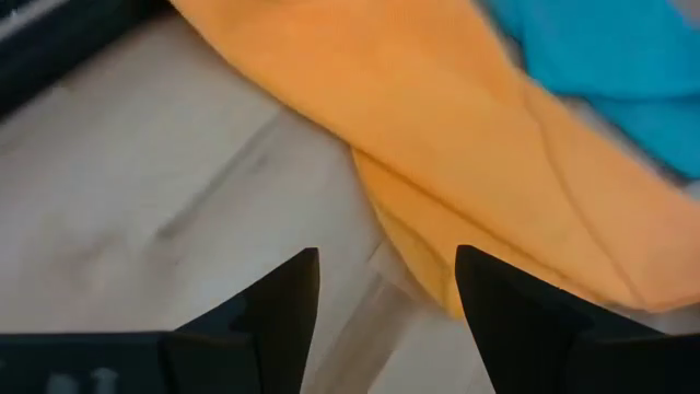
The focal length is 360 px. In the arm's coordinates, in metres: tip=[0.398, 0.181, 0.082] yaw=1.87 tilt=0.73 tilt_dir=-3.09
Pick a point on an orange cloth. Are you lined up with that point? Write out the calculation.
Orange cloth: at (492, 175)
Spot straight below the gripper: (339, 290)
Gap right in the picture ≈ 0.089 m
Gap up in the picture ≈ 0.067 m
Picture right, in the arm's axes = (cos(yaw), sin(yaw)) = (cos(1.87), sin(1.87)) = (-0.295, 0.956)
Picture up, in the arm's axes = (-sin(yaw), cos(yaw)) = (-0.956, -0.295)
Move = gap right × picture right + gap up × picture up = 0.089 × (-0.295, 0.956) + 0.067 × (-0.956, -0.295) = (-0.090, 0.065) m
Target = tip + move = (0.398, 0.181) + (-0.090, 0.065) = (0.308, 0.246) m
Length of the move = √((-0.090)² + 0.065²) = 0.111 m
Lined up (within 0.02 m)? 0.111 ≥ 0.02, so no
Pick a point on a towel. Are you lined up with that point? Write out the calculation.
Towel: at (610, 50)
Spot straight below the gripper: (339, 290)
Gap right in the picture ≈ 0.206 m
Gap up in the picture ≈ 0.181 m
Picture right, in the arm's axes = (cos(yaw), sin(yaw)) = (cos(1.87), sin(1.87)) = (-0.295, 0.956)
Picture up, in the arm's axes = (-sin(yaw), cos(yaw)) = (-0.956, -0.295)
Move = gap right × picture right + gap up × picture up = 0.206 × (-0.295, 0.956) + 0.181 × (-0.956, -0.295) = (-0.234, 0.144) m
Target = tip + move = (0.398, 0.181) + (-0.234, 0.144) = (0.164, 0.325) m
Length of the move = √((-0.234)² + 0.144²) = 0.275 m
Lined up (within 0.02 m)? 0.275 ≥ 0.02, so no
